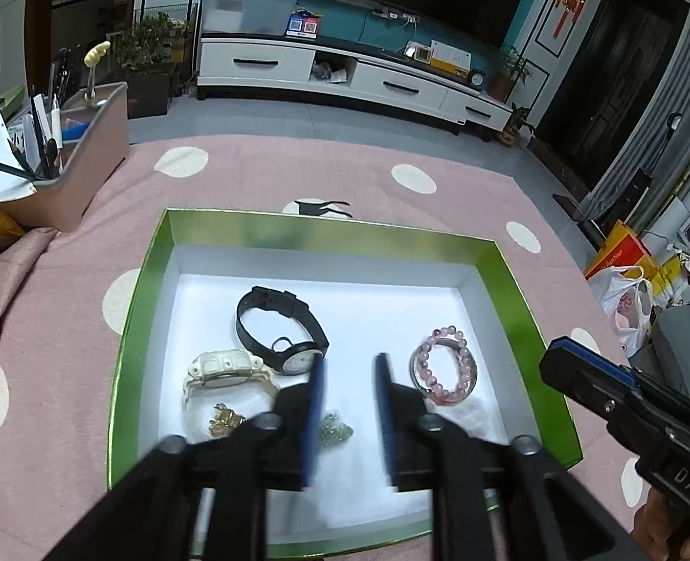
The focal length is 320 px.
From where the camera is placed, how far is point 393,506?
0.562 ft

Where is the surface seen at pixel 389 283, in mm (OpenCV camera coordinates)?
(41, 3, 289)

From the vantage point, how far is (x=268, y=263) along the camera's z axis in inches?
9.63

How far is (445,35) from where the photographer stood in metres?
1.533

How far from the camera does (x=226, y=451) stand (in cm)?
6.3

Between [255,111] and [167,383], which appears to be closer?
[167,383]

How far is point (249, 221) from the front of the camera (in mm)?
208

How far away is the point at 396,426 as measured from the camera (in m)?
0.077

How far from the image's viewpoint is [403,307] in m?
0.281

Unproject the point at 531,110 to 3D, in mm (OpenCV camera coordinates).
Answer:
(1601, -1466, 2072)

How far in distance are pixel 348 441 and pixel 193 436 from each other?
104 mm

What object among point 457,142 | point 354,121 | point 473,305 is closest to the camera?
point 473,305

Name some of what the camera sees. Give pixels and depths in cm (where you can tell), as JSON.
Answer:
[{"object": "green jade charm", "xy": [333, 428], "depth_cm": 19.7}, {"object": "pink bracelet", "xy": [443, 371]}, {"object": "green box", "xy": [135, 316], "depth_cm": 14.3}]

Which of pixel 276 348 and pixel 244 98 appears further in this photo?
pixel 244 98

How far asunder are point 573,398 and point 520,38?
2610 mm

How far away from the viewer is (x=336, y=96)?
62.75 inches

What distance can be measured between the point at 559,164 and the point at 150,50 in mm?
3065

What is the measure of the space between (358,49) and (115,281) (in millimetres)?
1747
